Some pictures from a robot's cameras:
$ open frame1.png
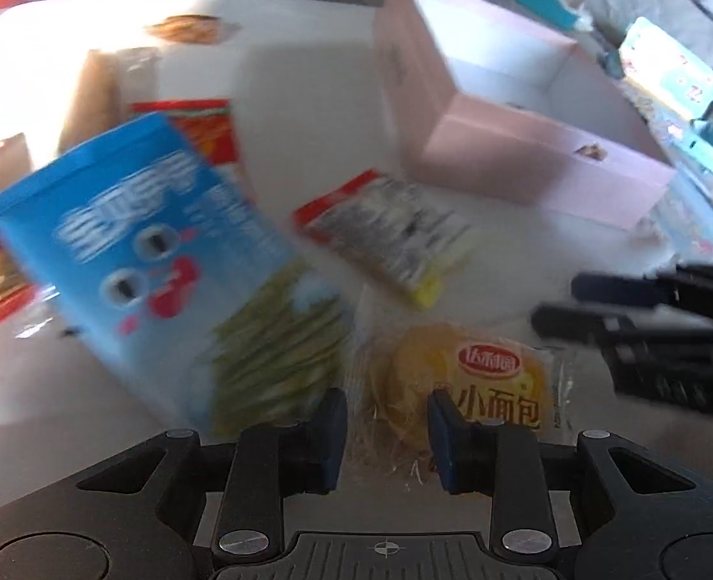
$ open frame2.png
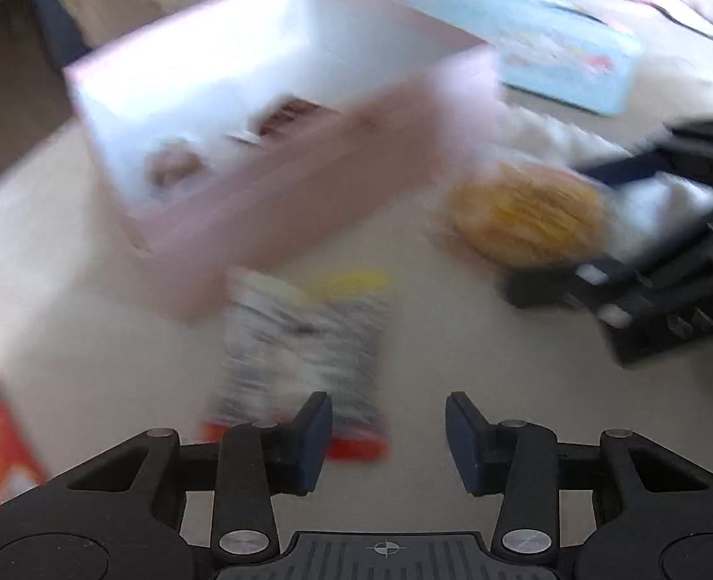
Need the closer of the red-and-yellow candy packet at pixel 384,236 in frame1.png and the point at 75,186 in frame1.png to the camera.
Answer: Looks like the point at 75,186 in frame1.png.
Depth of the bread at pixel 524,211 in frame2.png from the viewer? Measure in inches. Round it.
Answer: Roughly 8 inches from the viewpoint.
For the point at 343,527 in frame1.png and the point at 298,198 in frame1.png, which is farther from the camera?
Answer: The point at 298,198 in frame1.png is more distant.
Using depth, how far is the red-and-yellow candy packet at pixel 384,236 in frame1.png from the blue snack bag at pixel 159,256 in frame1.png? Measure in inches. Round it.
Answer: Straight line: 5 inches.
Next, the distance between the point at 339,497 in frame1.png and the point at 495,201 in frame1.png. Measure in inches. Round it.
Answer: Somewhere around 8 inches.
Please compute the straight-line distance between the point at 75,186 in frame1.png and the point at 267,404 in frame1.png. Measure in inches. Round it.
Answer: It's about 4 inches.
